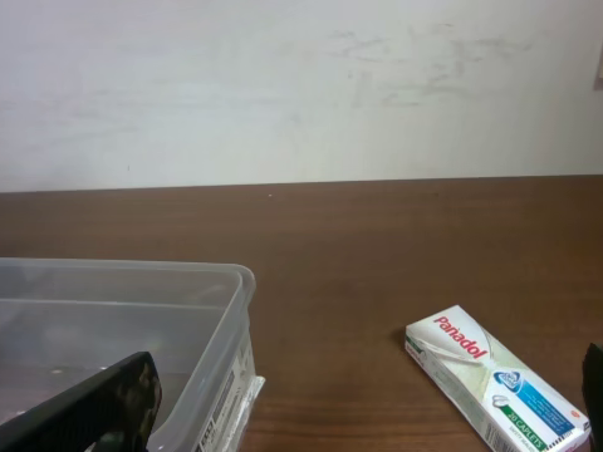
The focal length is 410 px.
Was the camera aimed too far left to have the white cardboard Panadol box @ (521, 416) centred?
yes
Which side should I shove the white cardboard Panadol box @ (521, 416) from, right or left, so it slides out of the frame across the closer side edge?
left
